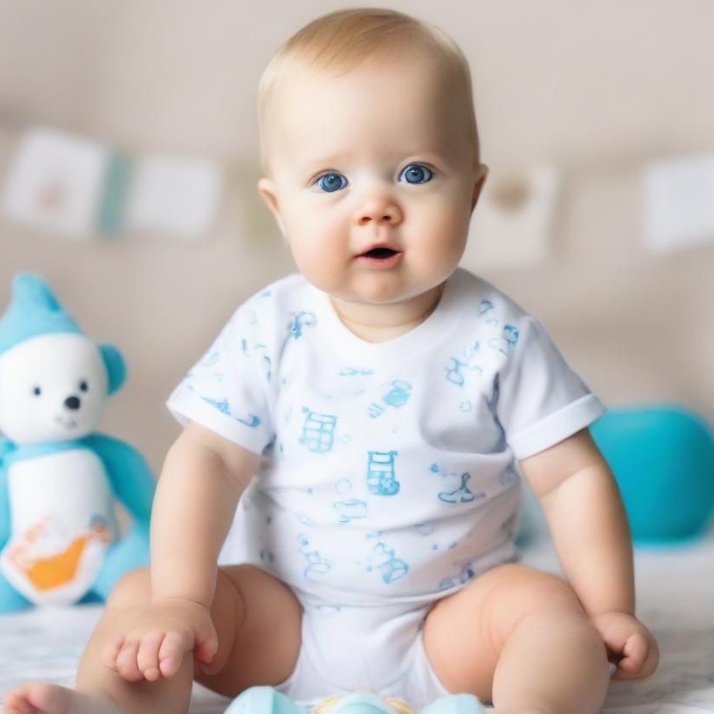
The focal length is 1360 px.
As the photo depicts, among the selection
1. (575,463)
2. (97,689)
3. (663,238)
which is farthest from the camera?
(663,238)

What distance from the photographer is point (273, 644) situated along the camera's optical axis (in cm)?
112

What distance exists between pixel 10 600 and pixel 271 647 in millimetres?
510

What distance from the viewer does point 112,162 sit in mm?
2291

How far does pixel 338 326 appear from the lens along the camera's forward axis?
1.14 metres

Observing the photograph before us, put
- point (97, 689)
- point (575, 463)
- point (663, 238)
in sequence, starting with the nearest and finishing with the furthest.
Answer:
point (97, 689) → point (575, 463) → point (663, 238)

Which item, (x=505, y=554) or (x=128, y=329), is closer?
(x=505, y=554)

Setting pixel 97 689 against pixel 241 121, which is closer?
pixel 97 689

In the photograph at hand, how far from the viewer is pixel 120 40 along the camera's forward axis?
234 cm

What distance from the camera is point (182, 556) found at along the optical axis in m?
1.05

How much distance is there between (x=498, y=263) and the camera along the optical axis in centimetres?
224

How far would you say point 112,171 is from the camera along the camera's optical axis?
2.29 meters

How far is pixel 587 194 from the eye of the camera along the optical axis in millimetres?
2259

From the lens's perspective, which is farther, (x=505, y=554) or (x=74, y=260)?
(x=74, y=260)

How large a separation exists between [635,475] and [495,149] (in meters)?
0.66

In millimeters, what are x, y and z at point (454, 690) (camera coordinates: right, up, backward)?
(79, -268, -1092)

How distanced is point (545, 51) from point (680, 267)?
423 millimetres

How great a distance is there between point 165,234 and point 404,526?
1313 mm

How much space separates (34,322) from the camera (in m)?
1.59

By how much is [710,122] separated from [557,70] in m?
0.27

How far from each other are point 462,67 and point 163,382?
1328 mm

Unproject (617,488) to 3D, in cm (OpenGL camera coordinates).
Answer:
(21, -11, -112)

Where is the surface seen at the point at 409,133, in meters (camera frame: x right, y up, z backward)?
(0.04, 0.17, -1.04)
